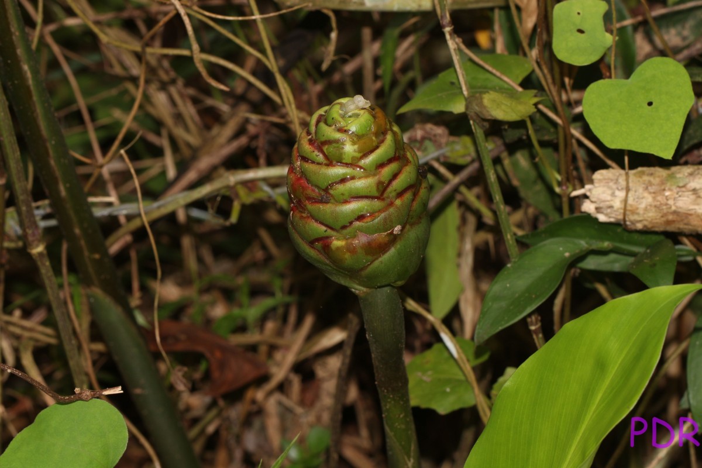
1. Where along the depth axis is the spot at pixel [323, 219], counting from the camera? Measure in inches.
17.1in
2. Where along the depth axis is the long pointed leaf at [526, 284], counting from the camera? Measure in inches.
21.7in
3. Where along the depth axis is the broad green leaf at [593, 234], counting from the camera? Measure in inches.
22.4in
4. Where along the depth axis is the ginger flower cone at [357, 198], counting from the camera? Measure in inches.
16.8in
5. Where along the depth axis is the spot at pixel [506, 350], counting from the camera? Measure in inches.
27.3in
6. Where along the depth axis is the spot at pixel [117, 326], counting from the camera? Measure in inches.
23.4in
